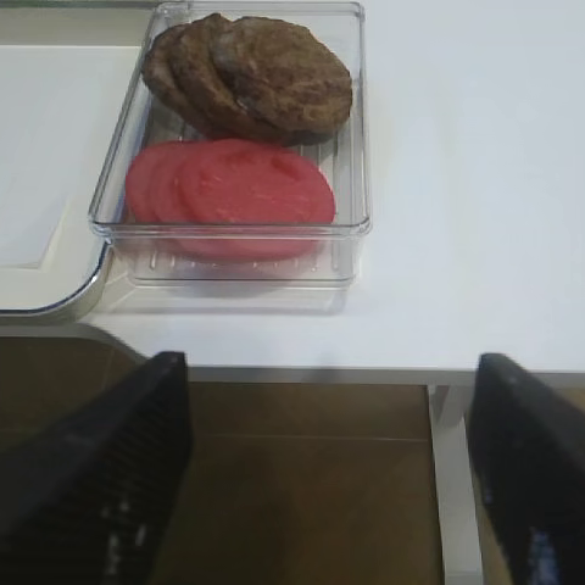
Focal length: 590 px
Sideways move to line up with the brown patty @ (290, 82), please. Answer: Maybe 2.3 centimetres left.
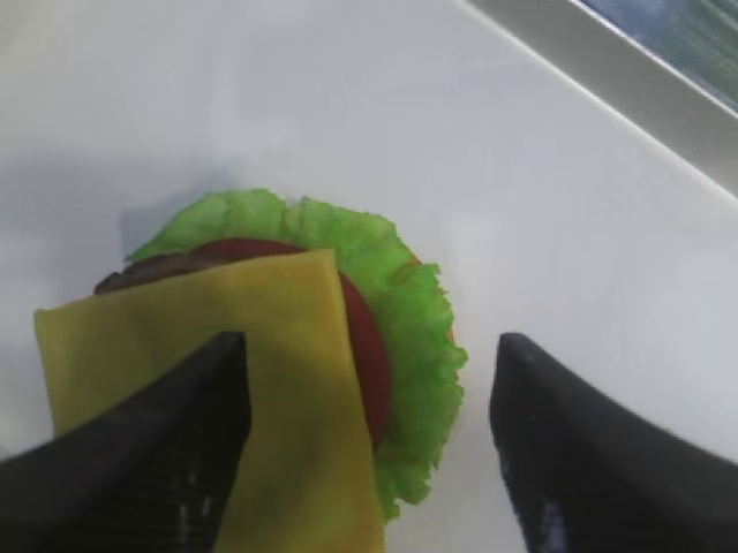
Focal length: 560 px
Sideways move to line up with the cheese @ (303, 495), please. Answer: Maybe 1.7 centimetres left.
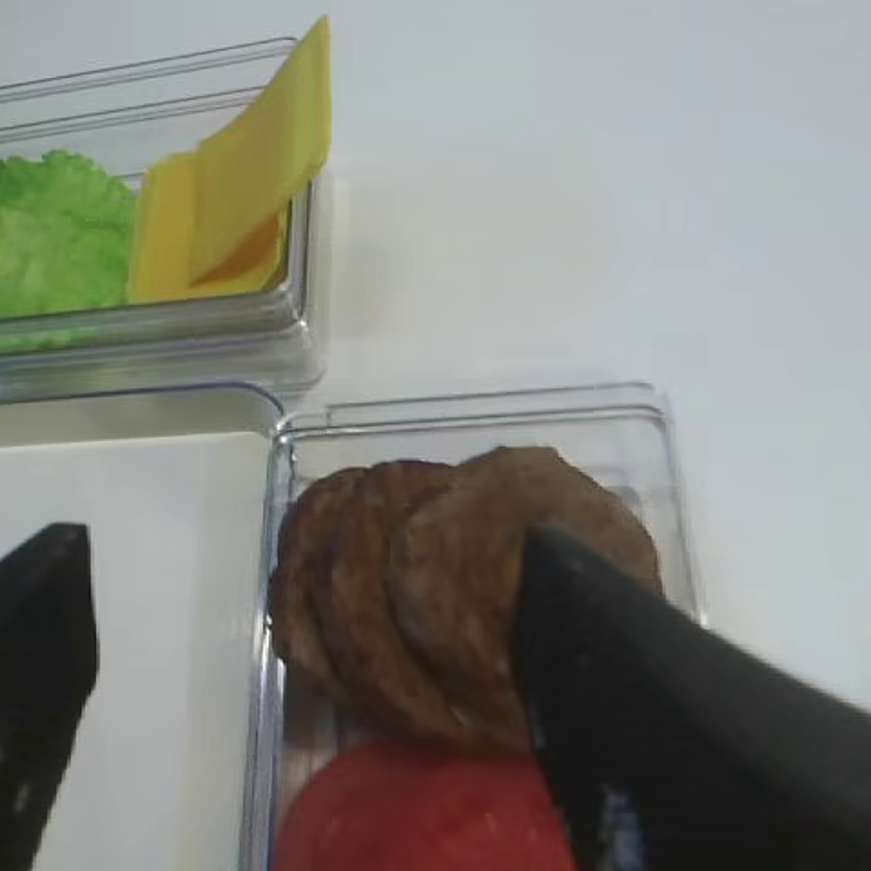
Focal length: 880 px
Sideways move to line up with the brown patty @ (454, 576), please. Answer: Maybe 4.4 centimetres right.
